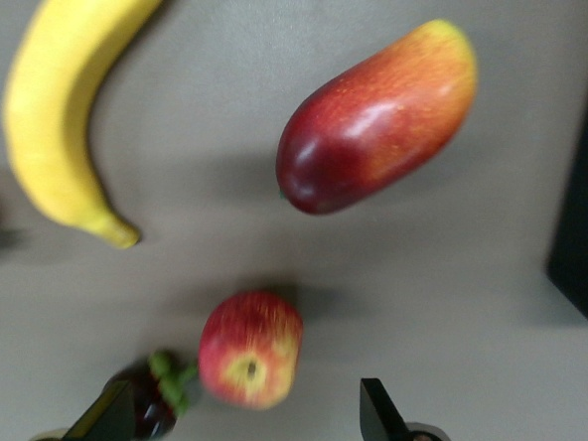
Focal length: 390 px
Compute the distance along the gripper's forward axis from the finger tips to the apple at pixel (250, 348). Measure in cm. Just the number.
7
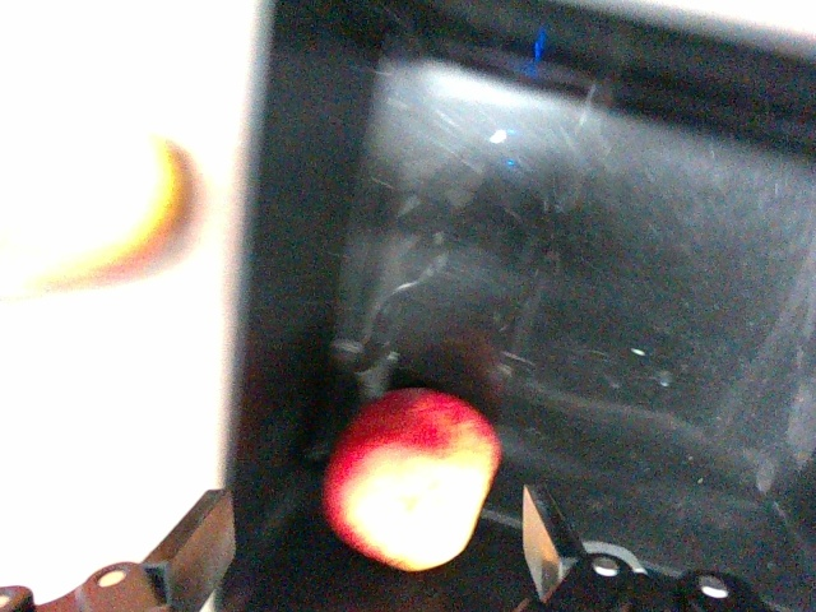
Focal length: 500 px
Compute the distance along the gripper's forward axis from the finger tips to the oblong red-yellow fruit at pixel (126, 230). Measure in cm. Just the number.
5
